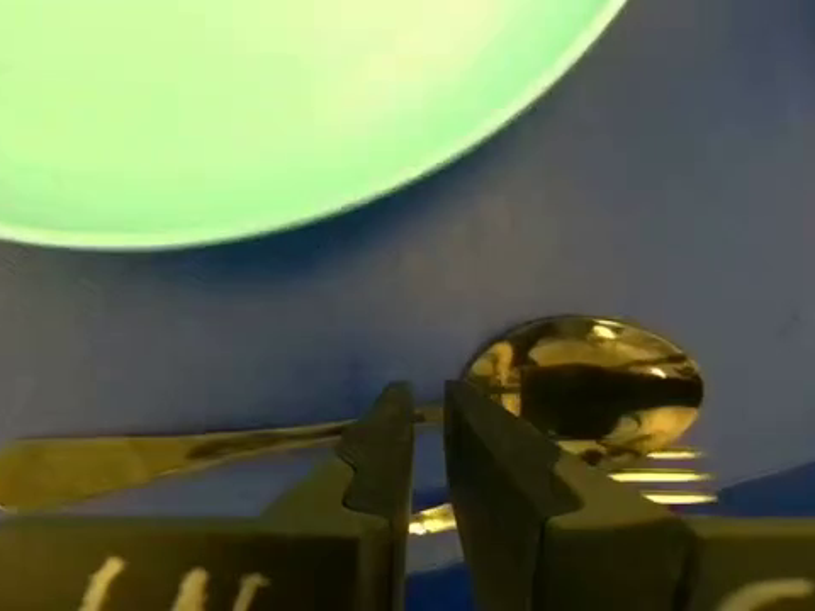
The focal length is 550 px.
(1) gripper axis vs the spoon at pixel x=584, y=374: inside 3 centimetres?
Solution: Nope
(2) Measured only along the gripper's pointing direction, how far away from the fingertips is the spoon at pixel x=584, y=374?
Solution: 2.7 centimetres
